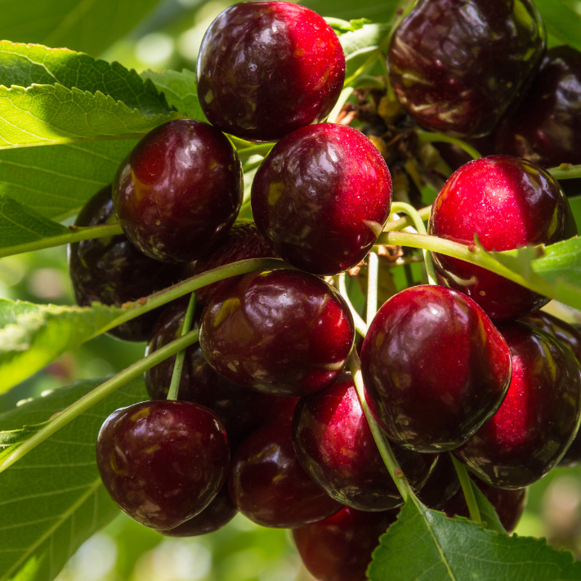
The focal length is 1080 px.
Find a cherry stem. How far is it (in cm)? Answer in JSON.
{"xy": [377, 431], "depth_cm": 16.3}
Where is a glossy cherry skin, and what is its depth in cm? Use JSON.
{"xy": [529, 412], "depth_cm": 16.5}
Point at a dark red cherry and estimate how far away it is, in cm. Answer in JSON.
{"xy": [433, 368], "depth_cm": 15.2}
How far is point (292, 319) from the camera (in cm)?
15.8
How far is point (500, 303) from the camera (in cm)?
16.4
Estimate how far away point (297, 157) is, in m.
0.160
